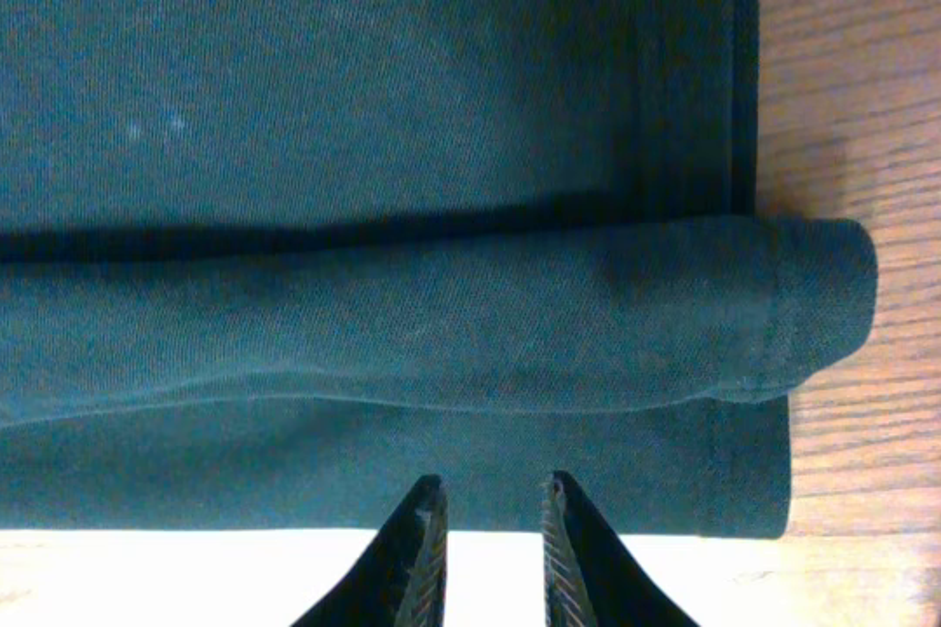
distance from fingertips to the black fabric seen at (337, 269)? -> 6.5 cm.
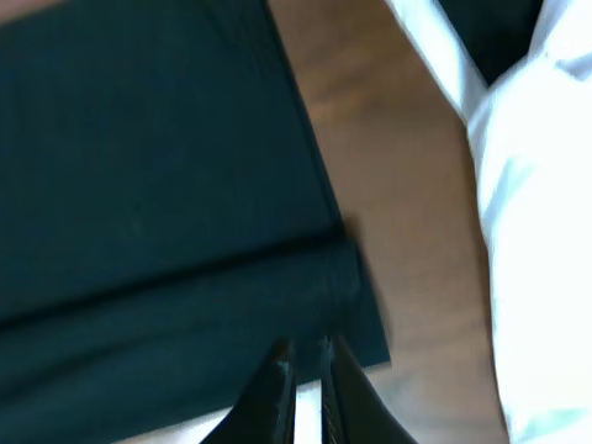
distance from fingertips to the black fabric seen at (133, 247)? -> 21.2 cm.
